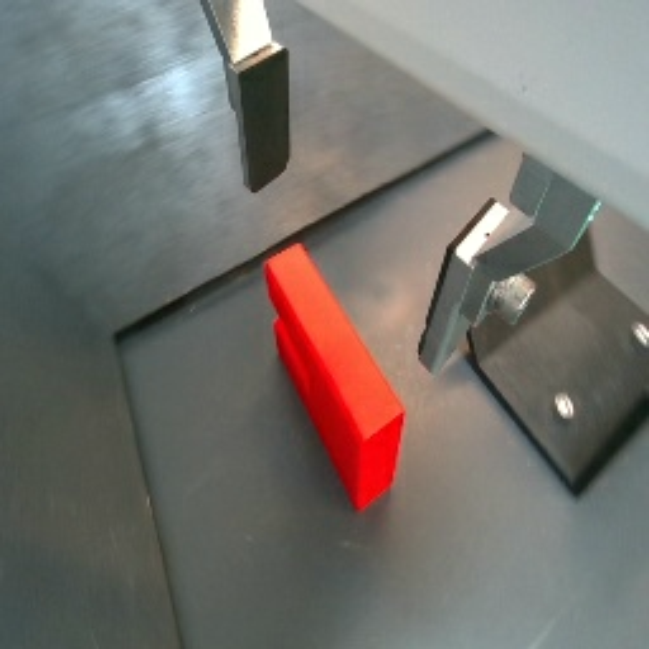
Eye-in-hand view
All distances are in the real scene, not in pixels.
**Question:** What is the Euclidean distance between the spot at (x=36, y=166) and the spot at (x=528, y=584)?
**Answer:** Roughly 0.349 meters.

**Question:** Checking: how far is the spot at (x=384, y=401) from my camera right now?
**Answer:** Roughly 0.180 meters.

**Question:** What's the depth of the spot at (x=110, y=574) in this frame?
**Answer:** Roughly 0.181 meters.

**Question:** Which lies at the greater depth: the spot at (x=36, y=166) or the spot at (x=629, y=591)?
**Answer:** The spot at (x=36, y=166).

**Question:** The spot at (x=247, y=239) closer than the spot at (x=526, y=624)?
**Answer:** No.

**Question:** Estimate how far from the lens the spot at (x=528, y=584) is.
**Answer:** Roughly 0.197 meters.

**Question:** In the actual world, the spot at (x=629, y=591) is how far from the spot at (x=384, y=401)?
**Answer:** Roughly 0.144 meters.

